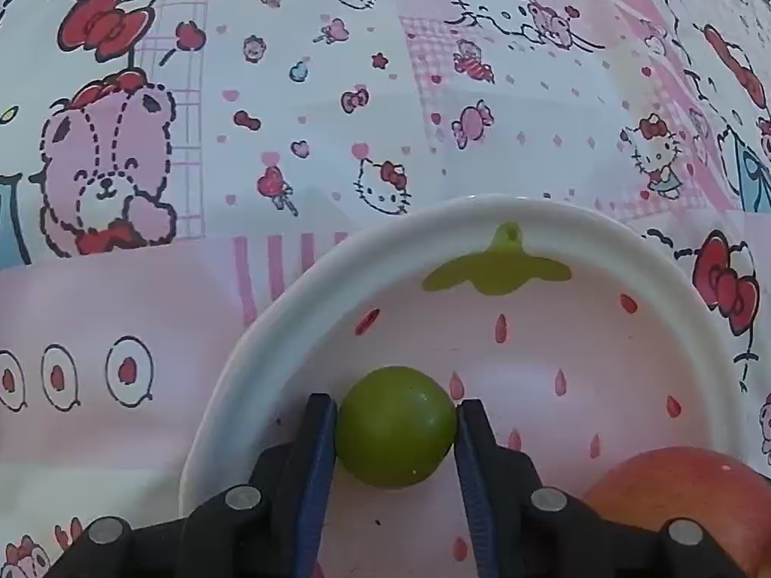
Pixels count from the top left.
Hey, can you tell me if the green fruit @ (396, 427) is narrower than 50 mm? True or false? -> True.
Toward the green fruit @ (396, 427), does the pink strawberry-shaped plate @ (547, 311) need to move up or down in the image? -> Down.
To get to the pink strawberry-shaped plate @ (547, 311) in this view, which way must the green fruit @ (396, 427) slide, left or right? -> Right.
